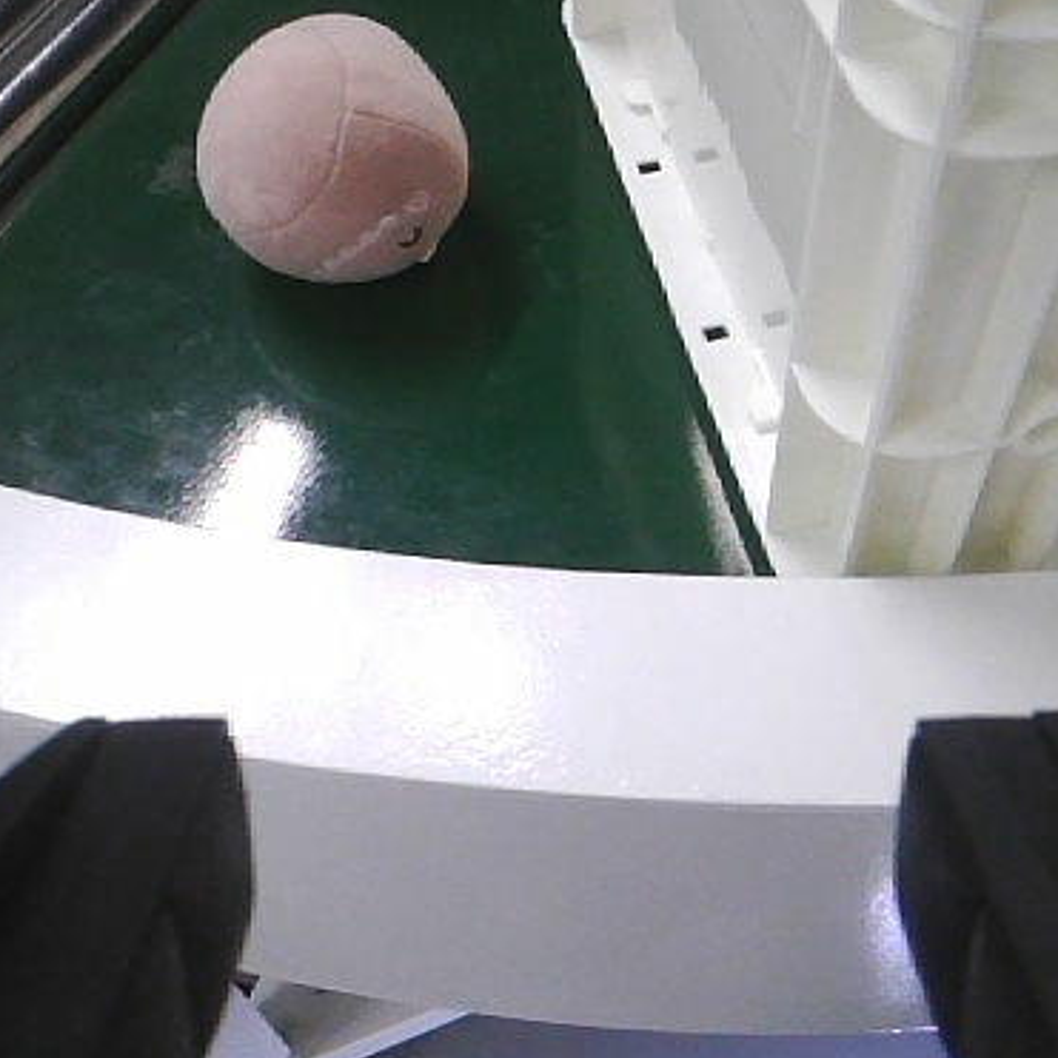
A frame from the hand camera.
Suppose the lens faces south horizontally: is the pink plush ball more to the west or east of the image centre? -> East
Which way should the gripper drift, right or left, to steer clear of the pink plush ball? -> Right
